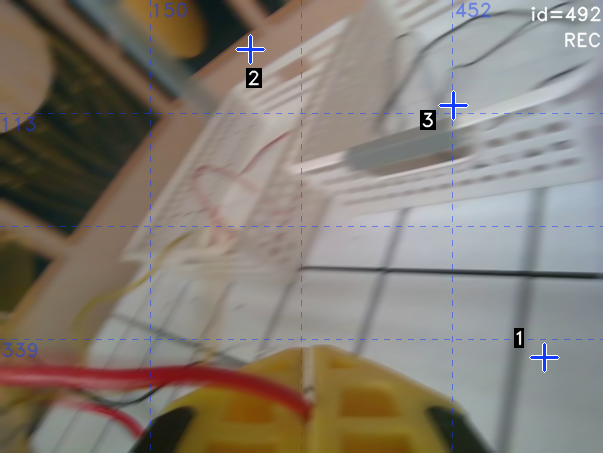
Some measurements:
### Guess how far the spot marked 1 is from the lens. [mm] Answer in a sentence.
It's roughly 187 millimetres from the lens.

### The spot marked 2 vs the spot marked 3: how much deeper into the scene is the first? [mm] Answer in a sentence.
It's 337 millimetres farther away.

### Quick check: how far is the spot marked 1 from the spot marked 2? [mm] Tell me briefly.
Somewhere around 670 millimetres.

